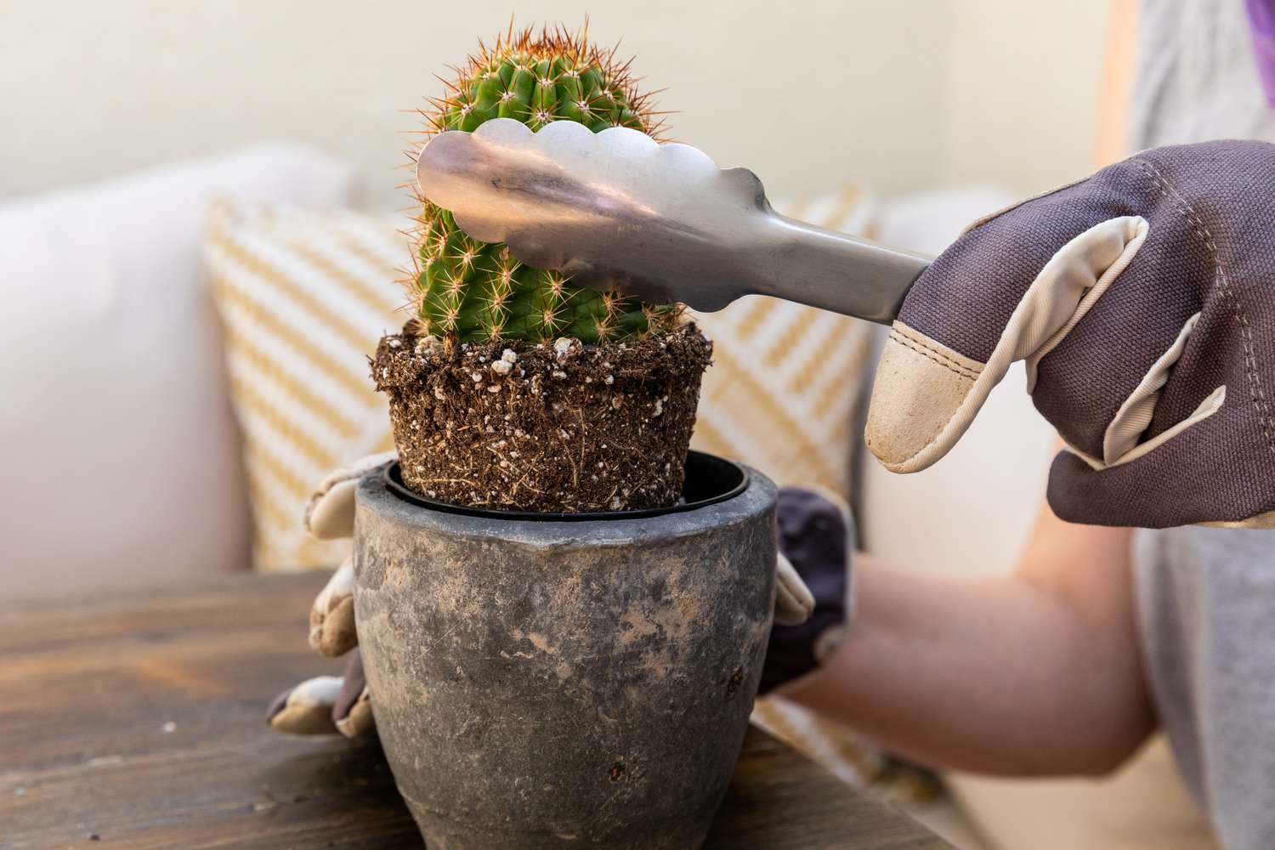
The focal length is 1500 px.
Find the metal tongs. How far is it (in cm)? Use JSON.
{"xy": [649, 222], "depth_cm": 39.1}
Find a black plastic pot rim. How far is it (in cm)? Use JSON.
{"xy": [695, 493], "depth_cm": 47.0}
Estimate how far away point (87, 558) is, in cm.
96.6
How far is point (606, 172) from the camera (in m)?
0.390
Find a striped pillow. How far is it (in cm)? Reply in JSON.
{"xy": [354, 298], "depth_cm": 97.1}
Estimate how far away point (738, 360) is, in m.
1.007
